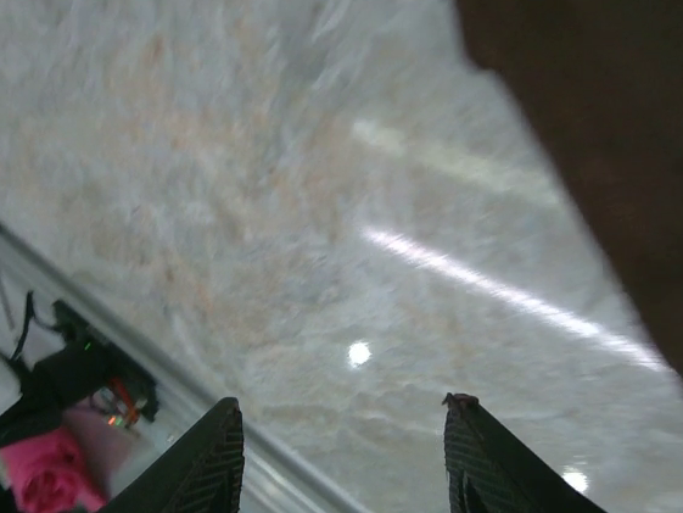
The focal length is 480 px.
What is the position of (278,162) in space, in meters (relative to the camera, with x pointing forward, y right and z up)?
(0.276, -0.037, 0.054)

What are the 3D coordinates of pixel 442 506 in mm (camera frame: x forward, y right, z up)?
(299, 63, -155)

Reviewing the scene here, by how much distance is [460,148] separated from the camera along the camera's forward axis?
0.206 metres

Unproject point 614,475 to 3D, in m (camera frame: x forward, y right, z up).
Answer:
(0.220, 0.124, -0.100)

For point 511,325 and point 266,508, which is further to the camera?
point 266,508

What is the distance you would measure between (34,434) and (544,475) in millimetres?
549

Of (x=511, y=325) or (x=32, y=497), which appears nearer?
(x=511, y=325)

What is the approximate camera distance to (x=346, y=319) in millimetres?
290

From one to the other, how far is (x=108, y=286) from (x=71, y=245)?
72 mm

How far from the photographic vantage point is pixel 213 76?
0.925ft

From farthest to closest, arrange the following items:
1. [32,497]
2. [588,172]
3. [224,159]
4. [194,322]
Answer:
[32,497] > [194,322] > [224,159] > [588,172]

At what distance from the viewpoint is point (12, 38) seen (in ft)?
1.387

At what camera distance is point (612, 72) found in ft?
0.534

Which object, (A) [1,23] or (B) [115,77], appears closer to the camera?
(B) [115,77]

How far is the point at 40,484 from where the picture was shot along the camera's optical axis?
731 millimetres

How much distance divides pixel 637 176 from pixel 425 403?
0.165 meters

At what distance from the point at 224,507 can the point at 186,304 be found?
0.337 meters

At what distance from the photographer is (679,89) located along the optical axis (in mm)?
154

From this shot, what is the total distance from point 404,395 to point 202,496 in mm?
227

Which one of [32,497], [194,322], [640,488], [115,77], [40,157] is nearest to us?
[640,488]

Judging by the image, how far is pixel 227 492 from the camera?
83 millimetres

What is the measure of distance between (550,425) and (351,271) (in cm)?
12.7

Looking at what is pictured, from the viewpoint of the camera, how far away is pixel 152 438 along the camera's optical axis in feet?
1.862
